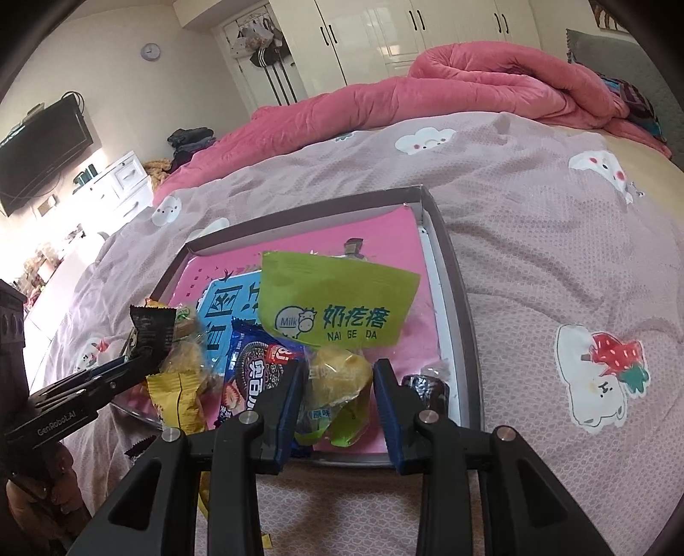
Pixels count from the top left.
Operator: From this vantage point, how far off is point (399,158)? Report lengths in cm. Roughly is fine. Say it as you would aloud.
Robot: thirty-one centimetres
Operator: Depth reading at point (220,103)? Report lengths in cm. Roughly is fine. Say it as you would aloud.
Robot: two hundred ten centimetres
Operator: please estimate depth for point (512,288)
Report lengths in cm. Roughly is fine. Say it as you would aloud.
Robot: fifteen centimetres
